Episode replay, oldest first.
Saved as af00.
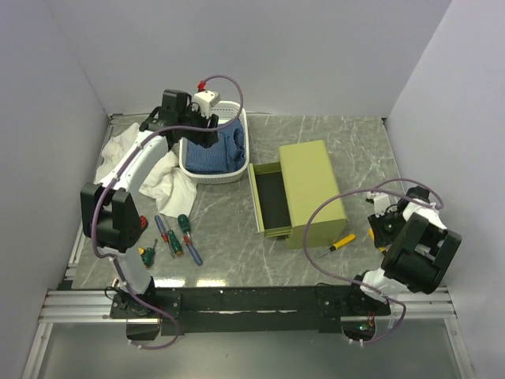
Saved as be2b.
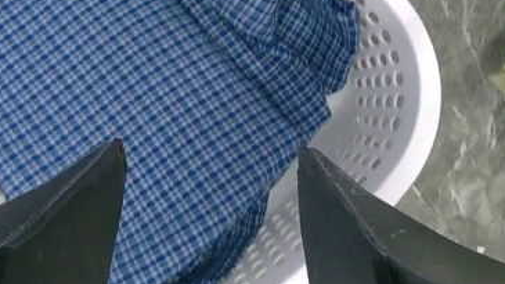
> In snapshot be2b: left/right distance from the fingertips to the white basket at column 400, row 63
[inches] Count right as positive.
+3.6
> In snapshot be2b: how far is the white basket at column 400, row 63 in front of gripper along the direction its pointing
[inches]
4.2
